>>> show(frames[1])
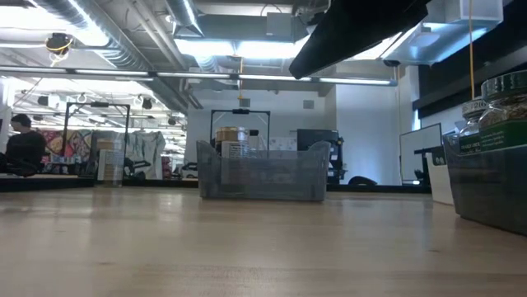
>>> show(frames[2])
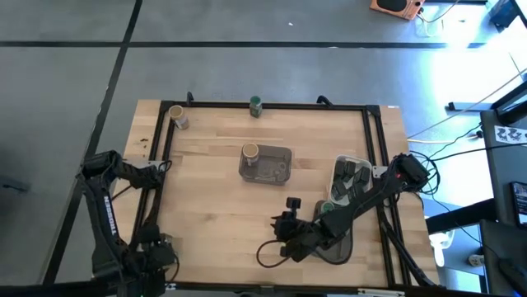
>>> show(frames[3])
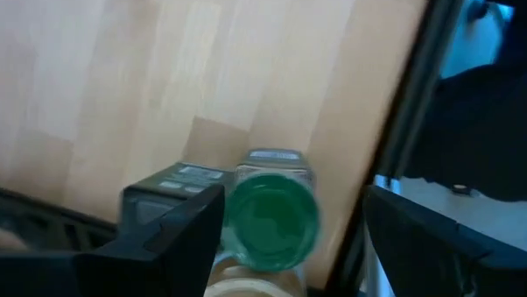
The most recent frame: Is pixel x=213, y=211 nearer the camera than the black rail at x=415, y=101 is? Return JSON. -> {"answer": true}
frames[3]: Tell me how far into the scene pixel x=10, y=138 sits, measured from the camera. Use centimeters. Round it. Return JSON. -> {"answer_cm": 23}
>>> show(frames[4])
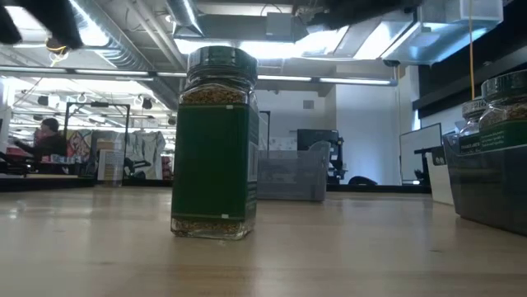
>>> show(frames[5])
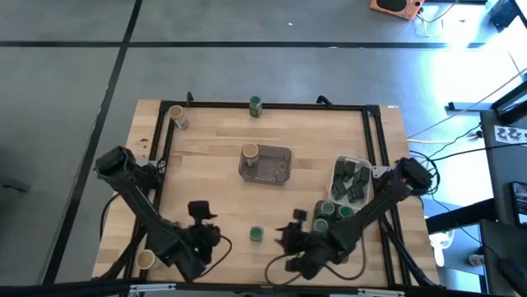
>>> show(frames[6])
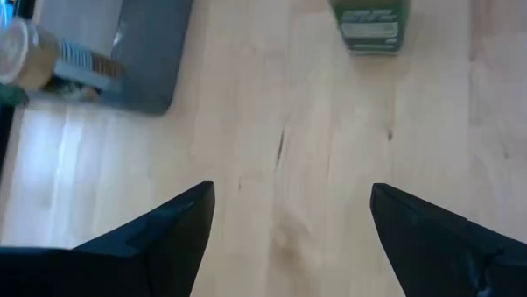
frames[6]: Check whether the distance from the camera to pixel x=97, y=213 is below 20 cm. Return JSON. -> {"answer": false}
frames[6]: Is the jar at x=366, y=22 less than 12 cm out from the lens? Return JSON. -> {"answer": false}
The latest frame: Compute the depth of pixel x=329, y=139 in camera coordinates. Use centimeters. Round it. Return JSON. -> {"answer_cm": 23}
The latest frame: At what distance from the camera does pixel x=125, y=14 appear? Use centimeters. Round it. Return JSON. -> {"answer_cm": 36}
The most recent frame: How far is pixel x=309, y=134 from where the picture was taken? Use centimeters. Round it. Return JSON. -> {"answer_cm": 24}
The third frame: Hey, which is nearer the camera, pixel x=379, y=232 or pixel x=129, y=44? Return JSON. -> {"answer": "pixel x=379, y=232"}
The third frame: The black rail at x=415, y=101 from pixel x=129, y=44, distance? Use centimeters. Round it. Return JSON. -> {"answer_cm": 23}
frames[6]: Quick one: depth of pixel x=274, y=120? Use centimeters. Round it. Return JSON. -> {"answer_cm": 26}
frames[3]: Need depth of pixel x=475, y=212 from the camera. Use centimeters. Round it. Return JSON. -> {"answer_cm": 23}
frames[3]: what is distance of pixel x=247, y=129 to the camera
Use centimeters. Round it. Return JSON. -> {"answer_cm": 23}
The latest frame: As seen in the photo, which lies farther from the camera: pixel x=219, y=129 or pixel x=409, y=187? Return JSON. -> {"answer": "pixel x=219, y=129"}
